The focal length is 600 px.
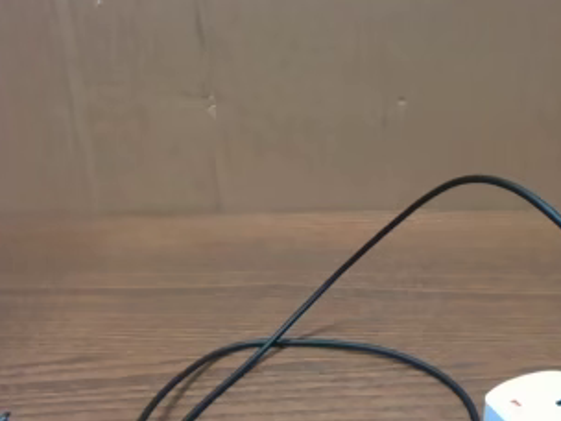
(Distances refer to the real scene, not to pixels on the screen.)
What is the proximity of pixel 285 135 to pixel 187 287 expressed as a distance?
194 millimetres

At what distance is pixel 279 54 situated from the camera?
58.7 cm

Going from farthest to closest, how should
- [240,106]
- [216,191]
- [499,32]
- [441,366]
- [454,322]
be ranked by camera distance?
[216,191], [240,106], [499,32], [454,322], [441,366]

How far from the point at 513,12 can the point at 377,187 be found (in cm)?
21.1

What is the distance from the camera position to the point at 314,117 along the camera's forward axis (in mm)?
605

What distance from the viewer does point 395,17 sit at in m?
0.556

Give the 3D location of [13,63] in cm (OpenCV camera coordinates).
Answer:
(-26.8, -14.8, 63.4)

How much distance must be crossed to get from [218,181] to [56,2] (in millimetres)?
232

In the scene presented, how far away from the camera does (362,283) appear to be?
1.625 ft

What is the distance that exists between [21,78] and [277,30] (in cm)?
27.1

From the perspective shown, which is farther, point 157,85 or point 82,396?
point 157,85

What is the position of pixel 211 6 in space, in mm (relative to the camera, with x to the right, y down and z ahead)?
(-64, -192, 580)

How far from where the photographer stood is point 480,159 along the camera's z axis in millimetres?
594

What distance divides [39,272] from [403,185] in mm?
362

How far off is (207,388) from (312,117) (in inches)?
12.25

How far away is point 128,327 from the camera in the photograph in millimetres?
466

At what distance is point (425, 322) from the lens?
0.436 metres

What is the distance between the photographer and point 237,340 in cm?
43.7

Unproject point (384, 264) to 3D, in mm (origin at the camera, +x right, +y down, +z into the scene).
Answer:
(92, 48, 518)

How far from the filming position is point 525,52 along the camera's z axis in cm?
54.7

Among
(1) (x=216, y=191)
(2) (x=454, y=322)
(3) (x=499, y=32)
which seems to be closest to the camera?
(2) (x=454, y=322)

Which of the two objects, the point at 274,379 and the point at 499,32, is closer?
the point at 274,379

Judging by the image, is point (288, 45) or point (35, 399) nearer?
point (35, 399)
